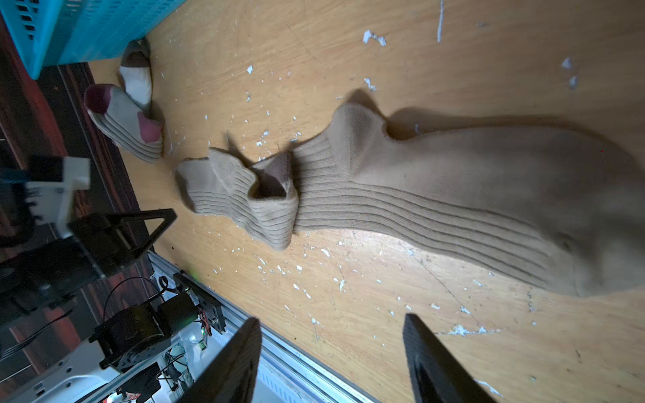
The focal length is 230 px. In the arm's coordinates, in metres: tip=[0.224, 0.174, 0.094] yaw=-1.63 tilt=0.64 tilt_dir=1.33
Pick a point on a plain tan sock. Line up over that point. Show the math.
Plain tan sock: at (520, 200)
Going straight down, the gripper lands at: (398, 240)
Error right in the image ≈ 0.059 m
Error up in the image ≈ 0.041 m
Image right, in the arm's axes = (cos(yaw), sin(yaw)) = (cos(-1.63), sin(-1.63)) = (-0.059, -0.998)
Image up, in the arm's axes = (-sin(yaw), cos(yaw)) = (0.998, -0.059)
Move = error right · image right + error up · image up = 0.059 · (-0.059, -0.998) + 0.041 · (0.998, -0.059) = (0.037, -0.061) m
Target = tip + move = (0.224, 0.174) + (0.037, -0.061) = (0.261, 0.113) m
Distance to move = √(0.037² + (-0.061)²) = 0.071 m
Lined up before moving (within 0.02 m)? 0.071 ≥ 0.02, so no
